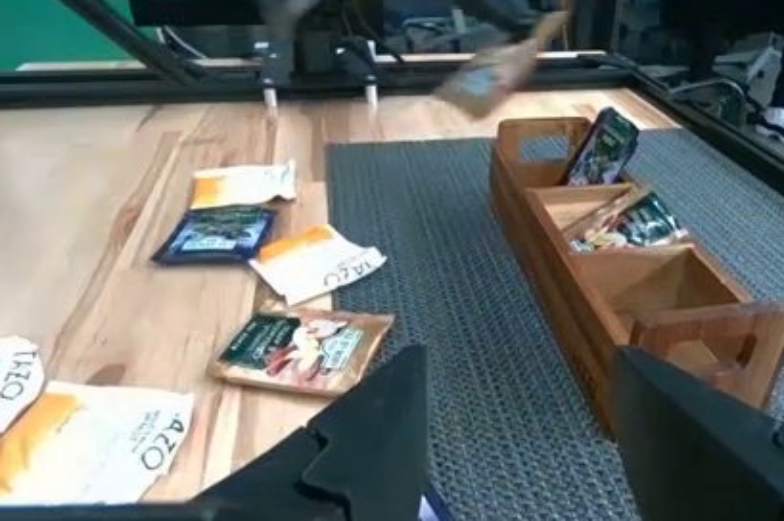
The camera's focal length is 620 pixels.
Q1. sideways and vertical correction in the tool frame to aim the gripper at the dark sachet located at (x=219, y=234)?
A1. left by 0.179 m / down by 0.071 m

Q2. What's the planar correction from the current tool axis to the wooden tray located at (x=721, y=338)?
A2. right by 0.095 m / down by 0.064 m

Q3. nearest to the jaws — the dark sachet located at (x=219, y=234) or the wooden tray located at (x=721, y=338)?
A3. the wooden tray

